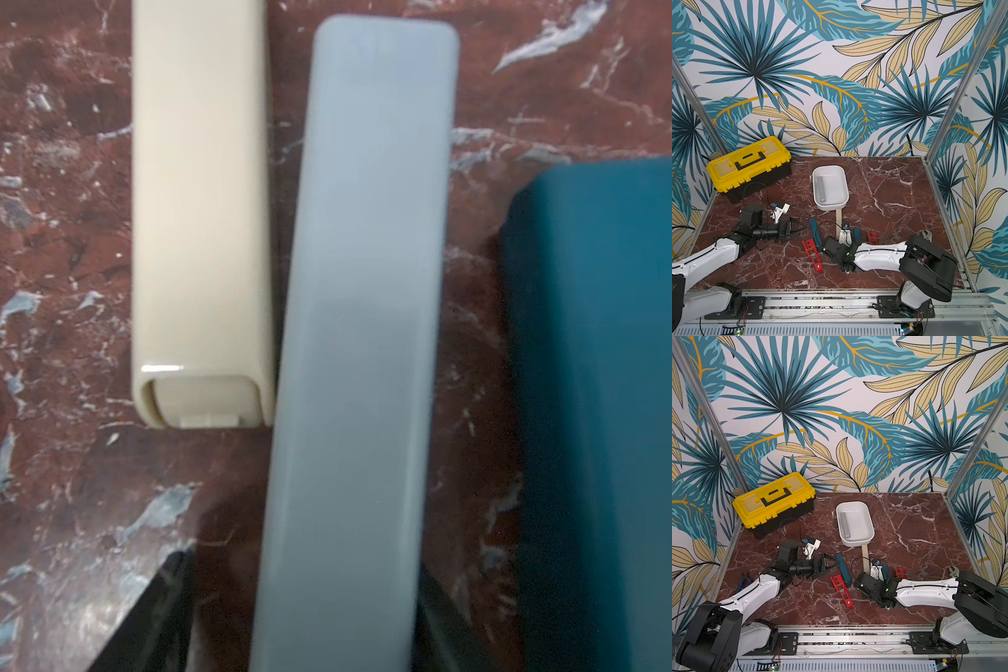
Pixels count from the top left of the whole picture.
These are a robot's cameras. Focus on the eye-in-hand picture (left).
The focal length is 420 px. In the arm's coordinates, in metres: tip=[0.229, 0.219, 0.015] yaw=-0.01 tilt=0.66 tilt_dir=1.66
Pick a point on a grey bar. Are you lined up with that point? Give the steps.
Grey bar: pixel (354, 354)
Spot straight below the gripper: (291, 574)
Gap right in the image ≈ 0.013 m
Gap up in the image ≈ 0.042 m
Image right, in the arm's axes = (cos(yaw), sin(yaw)) = (cos(-0.01), sin(-0.01)) = (1.000, -0.010)
Image up, in the arm's axes = (-sin(yaw), cos(yaw)) = (0.010, 1.000)
Move = gap right × image right + gap up × image up = 0.013 × (1.000, -0.010) + 0.042 × (0.010, 1.000) = (0.013, 0.042) m
New position = tip + move = (0.229, 0.219) + (0.013, 0.042) = (0.242, 0.261) m
Length of the move = √(0.013² + 0.042²) = 0.044 m
Lined up (within 0.02 m)? 0.044 ≥ 0.02, so no
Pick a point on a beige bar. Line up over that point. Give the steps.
Beige bar: pixel (202, 192)
Spot straight below the gripper: (291, 574)
Gap right in the image ≈ -0.015 m
Gap up in the image ≈ 0.071 m
Image right, in the arm's axes = (cos(yaw), sin(yaw)) = (cos(-0.01), sin(-0.01)) = (1.000, -0.010)
Image up, in the arm's axes = (-sin(yaw), cos(yaw)) = (0.010, 1.000)
Move = gap right × image right + gap up × image up = -0.015 × (1.000, -0.010) + 0.071 × (0.010, 1.000) = (-0.014, 0.071) m
New position = tip + move = (0.229, 0.219) + (-0.014, 0.071) = (0.215, 0.290) m
Length of the move = √((-0.014)² + 0.071²) = 0.072 m
Already lined up (within 0.02 m)? 0.072 ≥ 0.02, so no
